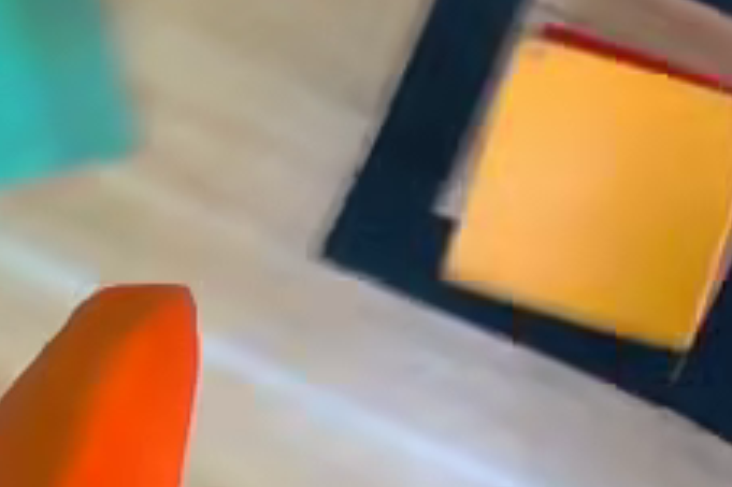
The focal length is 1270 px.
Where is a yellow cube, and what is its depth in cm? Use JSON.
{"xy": [611, 178], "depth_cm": 18.9}
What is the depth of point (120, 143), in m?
0.271
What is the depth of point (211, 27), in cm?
27.5
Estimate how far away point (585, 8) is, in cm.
26.6
